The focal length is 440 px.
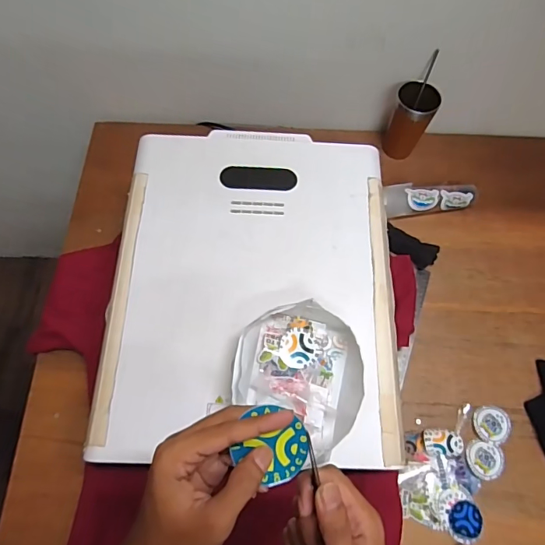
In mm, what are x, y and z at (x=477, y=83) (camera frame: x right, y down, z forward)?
(444, -409, 944)

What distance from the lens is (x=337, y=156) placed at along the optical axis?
0.722 m

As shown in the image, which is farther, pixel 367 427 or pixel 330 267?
pixel 330 267

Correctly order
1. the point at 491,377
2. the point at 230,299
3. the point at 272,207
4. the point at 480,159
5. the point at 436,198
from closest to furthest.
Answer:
the point at 230,299
the point at 272,207
the point at 491,377
the point at 436,198
the point at 480,159

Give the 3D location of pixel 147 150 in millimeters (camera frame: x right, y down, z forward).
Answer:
(-207, -202, 721)

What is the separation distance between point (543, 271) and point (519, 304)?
98mm

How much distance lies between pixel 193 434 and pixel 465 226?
767 mm

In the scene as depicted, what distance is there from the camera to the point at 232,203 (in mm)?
687

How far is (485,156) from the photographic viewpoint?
987 millimetres

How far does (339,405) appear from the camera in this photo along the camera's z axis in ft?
1.861

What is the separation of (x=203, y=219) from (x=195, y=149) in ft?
0.446

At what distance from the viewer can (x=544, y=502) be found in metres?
0.684

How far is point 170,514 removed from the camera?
29.6cm

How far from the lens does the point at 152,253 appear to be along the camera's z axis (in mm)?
643

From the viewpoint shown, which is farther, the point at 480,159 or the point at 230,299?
the point at 480,159

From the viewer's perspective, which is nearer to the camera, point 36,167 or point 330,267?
point 330,267

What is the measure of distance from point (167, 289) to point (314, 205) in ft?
0.851

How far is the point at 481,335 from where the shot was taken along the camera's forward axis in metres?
0.780

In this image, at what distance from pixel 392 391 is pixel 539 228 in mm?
581

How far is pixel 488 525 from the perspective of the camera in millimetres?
671

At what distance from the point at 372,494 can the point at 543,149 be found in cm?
88.0

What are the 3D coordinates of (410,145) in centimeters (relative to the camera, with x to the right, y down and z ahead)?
(28.9, -26.7, 91.3)

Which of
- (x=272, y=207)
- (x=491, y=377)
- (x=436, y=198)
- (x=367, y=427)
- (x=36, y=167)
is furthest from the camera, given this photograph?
(x=36, y=167)
